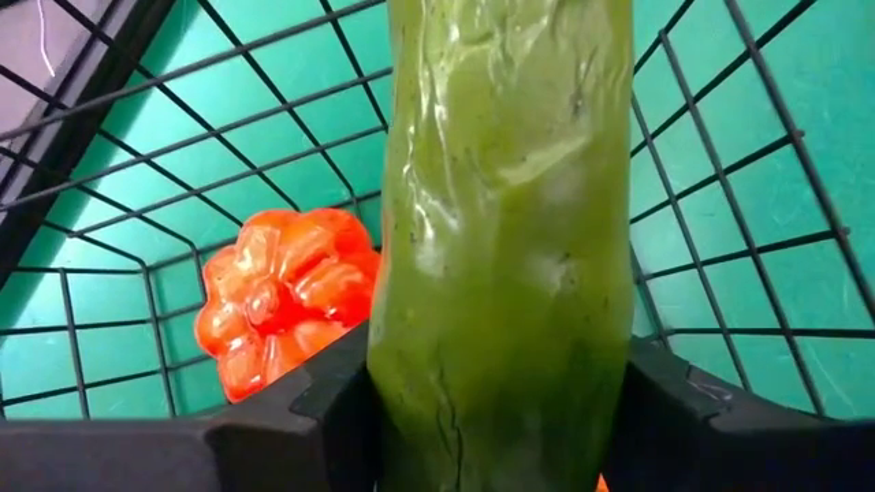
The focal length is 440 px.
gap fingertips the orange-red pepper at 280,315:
8 centimetres
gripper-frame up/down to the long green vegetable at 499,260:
3 centimetres up
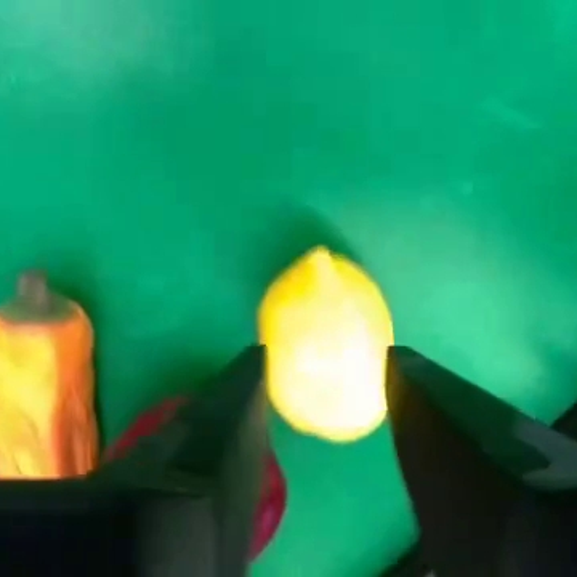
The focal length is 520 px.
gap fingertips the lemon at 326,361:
5 centimetres
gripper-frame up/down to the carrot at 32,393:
4 centimetres down
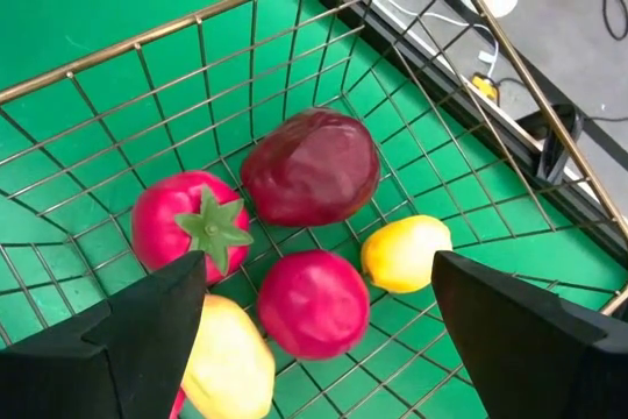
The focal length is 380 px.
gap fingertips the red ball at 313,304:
12 centimetres
